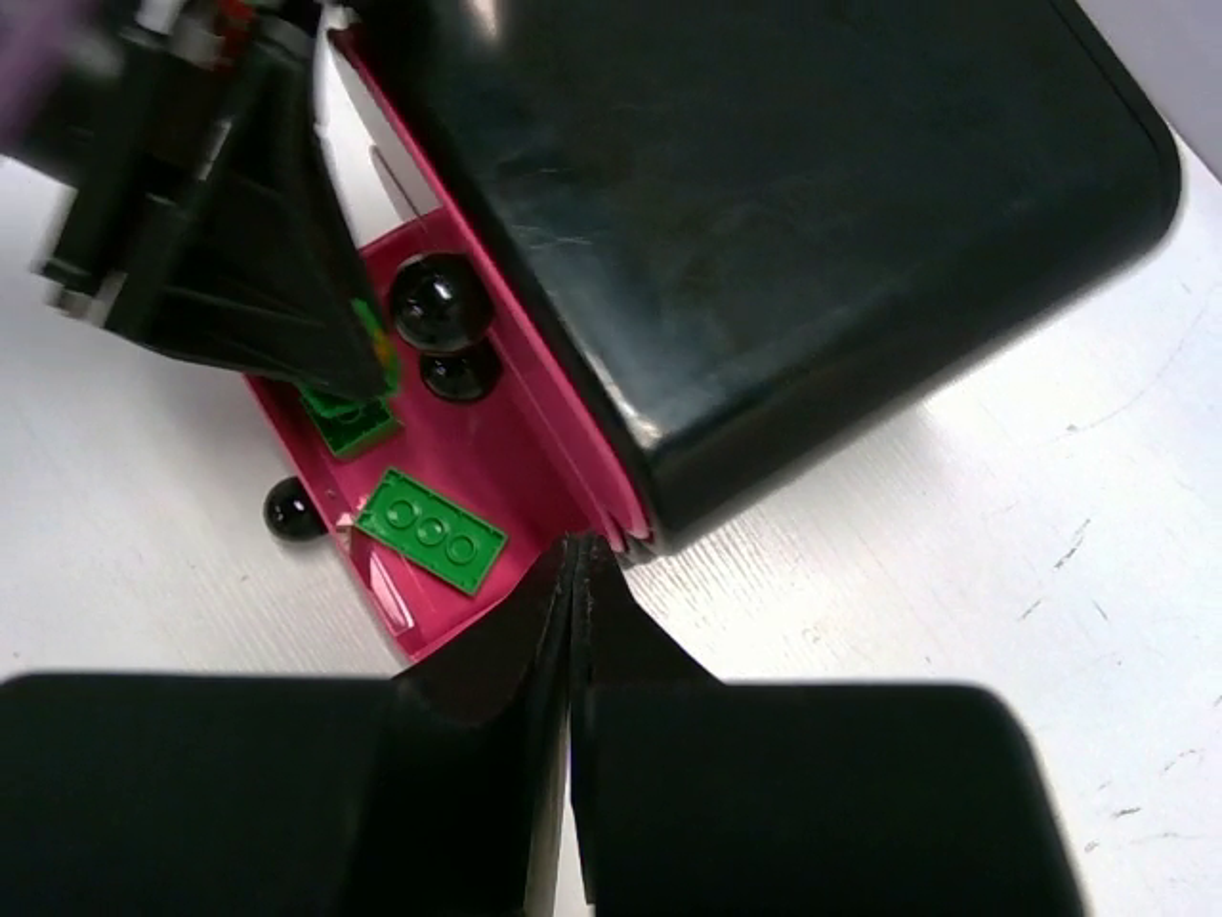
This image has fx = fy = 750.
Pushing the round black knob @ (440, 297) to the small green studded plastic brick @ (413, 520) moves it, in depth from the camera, farther
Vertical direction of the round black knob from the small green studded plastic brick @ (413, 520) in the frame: up
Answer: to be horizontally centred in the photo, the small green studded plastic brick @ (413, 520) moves right.
